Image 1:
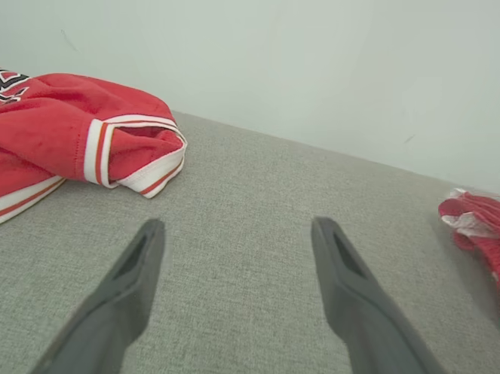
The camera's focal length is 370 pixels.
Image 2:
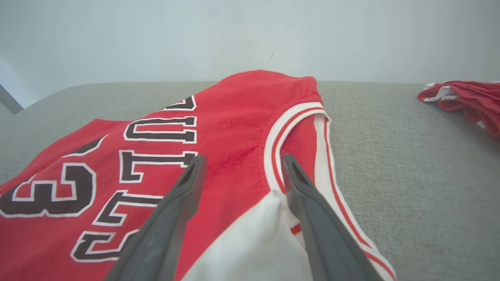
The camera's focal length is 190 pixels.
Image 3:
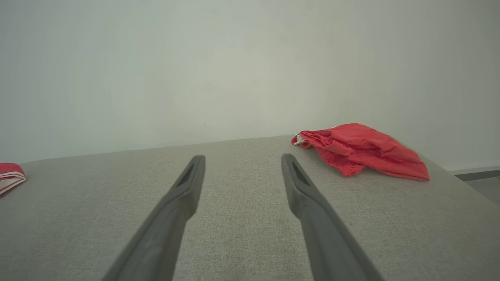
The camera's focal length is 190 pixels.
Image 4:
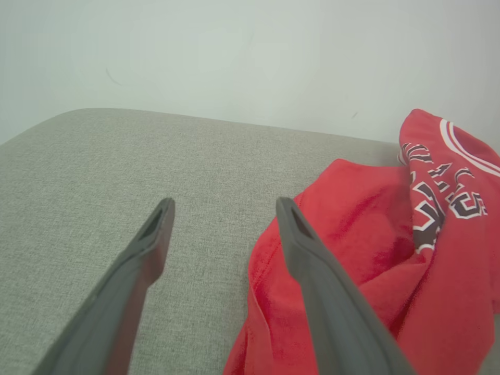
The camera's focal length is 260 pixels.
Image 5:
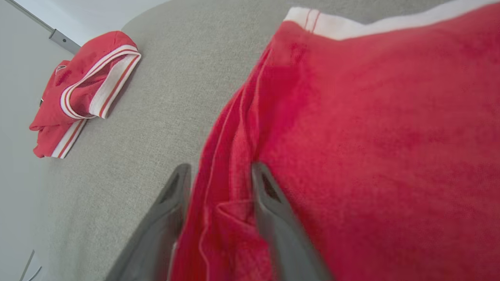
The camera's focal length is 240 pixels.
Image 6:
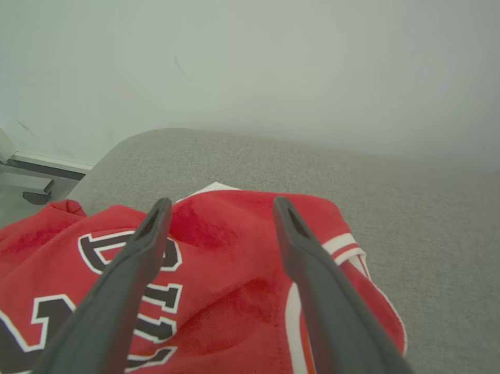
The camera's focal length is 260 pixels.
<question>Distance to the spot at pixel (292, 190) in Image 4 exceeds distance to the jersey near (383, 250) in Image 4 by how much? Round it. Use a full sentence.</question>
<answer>The spot at pixel (292, 190) in Image 4 sits deeper in the scene than the jersey near (383, 250) in Image 4, by 7 centimetres.</answer>
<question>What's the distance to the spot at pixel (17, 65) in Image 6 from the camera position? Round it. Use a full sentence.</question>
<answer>Seen from the camera, the spot at pixel (17, 65) in Image 6 lies at a depth of 44 centimetres.</answer>
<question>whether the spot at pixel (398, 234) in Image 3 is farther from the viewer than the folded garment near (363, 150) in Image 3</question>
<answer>no</answer>
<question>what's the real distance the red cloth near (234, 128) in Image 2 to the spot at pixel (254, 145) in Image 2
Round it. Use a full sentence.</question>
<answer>Measured in 3D, the distance from the red cloth near (234, 128) in Image 2 to the spot at pixel (254, 145) in Image 2 is 2 centimetres.</answer>
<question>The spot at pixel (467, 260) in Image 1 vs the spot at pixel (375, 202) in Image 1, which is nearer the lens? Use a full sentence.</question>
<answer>Measured from the camera, the closer of the spot at pixel (467, 260) in Image 1 and the spot at pixel (375, 202) in Image 1 is the spot at pixel (467, 260) in Image 1.</answer>
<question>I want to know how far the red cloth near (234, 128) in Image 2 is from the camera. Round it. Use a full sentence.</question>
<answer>The scene depth at the red cloth near (234, 128) in Image 2 is 17 centimetres.</answer>
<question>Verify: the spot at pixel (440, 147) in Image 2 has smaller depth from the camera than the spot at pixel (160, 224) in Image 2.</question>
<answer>no</answer>
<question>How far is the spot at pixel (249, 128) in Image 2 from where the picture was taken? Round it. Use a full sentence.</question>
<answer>The distance between the lens and the spot at pixel (249, 128) in Image 2 is 17 centimetres.</answer>
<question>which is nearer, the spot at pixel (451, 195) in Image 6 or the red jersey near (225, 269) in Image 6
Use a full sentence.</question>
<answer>Between the red jersey near (225, 269) in Image 6 and the spot at pixel (451, 195) in Image 6, the nearer to the camera turns out to be the red jersey near (225, 269) in Image 6.</answer>
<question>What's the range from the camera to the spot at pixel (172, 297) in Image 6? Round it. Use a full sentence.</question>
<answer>From the lens, the spot at pixel (172, 297) in Image 6 is about 12 centimetres away.</answer>
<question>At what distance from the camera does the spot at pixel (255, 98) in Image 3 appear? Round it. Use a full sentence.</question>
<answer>Along the camera's viewing axis, the spot at pixel (255, 98) in Image 3 is 59 centimetres out.</answer>
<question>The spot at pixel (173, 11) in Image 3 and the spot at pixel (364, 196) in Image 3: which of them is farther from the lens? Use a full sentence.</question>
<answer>Out of the spot at pixel (173, 11) in Image 3 and the spot at pixel (364, 196) in Image 3, the one further from the camera is the spot at pixel (173, 11) in Image 3.</answer>
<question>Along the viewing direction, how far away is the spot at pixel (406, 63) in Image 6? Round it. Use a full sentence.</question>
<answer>The distance from the camera to the spot at pixel (406, 63) in Image 6 is 36 centimetres.</answer>
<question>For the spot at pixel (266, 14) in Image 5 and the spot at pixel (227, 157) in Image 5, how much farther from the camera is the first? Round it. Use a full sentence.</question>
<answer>From the viewpoint, the spot at pixel (266, 14) in Image 5 is farther than the spot at pixel (227, 157) in Image 5 by approximately 10 centimetres.</answer>
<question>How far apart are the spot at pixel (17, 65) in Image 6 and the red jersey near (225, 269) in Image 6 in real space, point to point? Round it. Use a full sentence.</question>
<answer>Taking depth into account, the spot at pixel (17, 65) in Image 6 and the red jersey near (225, 269) in Image 6 are 60 centimetres apart.</answer>
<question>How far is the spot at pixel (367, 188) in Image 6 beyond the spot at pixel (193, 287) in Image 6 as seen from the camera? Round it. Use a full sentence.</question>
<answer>Taking the spot at pixel (193, 287) in Image 6 as the reference, the spot at pixel (367, 188) in Image 6 is farther away by 16 centimetres.</answer>
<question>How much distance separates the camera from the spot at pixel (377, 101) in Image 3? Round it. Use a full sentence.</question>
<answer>The photo places the spot at pixel (377, 101) in Image 3 at a depth of 60 centimetres.</answer>
